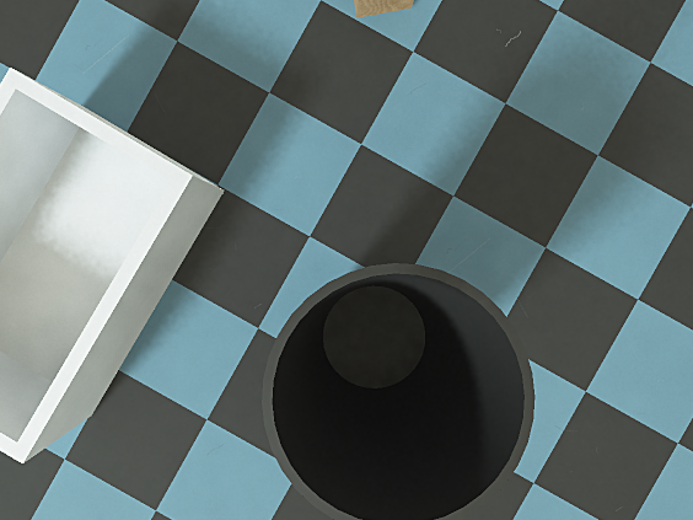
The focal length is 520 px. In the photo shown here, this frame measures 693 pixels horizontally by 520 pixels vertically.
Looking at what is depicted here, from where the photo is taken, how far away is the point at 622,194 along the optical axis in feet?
0.838

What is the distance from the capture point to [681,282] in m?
0.257

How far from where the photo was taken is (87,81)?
249 millimetres

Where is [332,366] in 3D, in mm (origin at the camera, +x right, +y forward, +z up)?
(-7, 251, -51)

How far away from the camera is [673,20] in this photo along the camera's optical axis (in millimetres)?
253

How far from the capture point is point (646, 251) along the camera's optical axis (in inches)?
10.10

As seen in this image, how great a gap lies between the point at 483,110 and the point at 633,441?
0.177 m

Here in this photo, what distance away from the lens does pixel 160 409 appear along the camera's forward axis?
0.255 m

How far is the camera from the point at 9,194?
0.741 ft

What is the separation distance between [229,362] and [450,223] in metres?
0.127

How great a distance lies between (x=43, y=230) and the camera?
24.8 centimetres

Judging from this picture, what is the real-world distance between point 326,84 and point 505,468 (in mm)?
184

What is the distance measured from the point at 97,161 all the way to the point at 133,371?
10.4 centimetres

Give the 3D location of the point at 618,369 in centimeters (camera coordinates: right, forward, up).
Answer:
(13.2, 25.8, -5.3)
